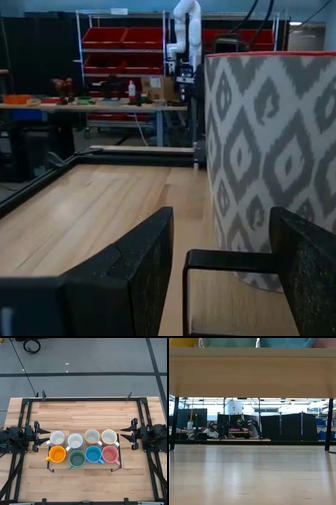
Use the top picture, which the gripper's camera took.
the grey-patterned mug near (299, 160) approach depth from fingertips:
28 millimetres
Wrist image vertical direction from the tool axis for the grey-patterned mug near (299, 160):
up
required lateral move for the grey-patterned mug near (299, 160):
right
